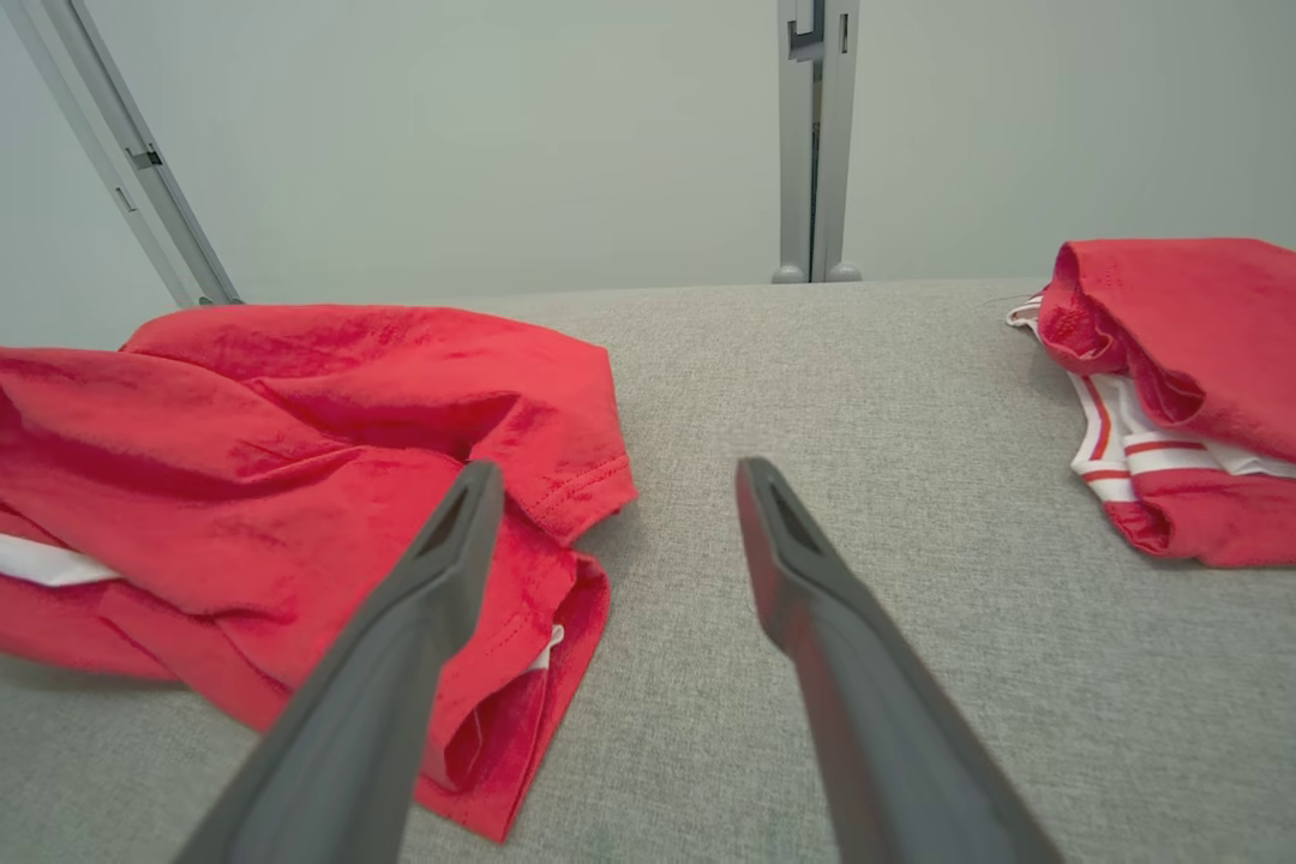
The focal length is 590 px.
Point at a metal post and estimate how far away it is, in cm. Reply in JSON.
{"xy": [815, 138], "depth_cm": 67.5}
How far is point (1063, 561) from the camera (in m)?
0.20
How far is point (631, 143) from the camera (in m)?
0.73
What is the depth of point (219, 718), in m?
0.21
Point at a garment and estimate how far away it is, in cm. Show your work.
Location: (225, 468)
Opposite edges: (166, 680), (307, 305)
Size in the image = √((307 − 166)² + (680 − 305)²) = 401 px
Physical size ≈ 17.3 cm
Distance = focal length × physical size / size in the image = 590 × 17.3 / 401 = 25.5 cm
